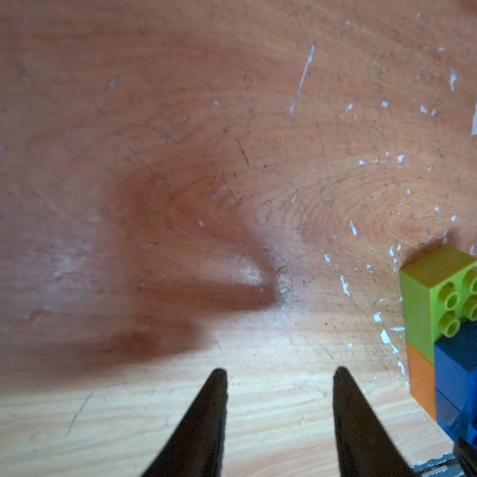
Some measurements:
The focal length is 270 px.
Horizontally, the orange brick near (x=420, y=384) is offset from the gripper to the right.
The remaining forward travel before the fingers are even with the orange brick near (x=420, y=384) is 4.4 cm.
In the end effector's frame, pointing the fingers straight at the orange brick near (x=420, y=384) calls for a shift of 8.6 cm to the right and 6.4 cm down.
